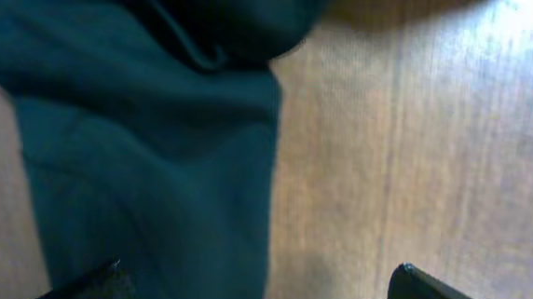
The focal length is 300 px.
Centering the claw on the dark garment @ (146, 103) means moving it five centimetres left and four centimetres up.
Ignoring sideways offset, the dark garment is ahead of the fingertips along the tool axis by five centimetres.
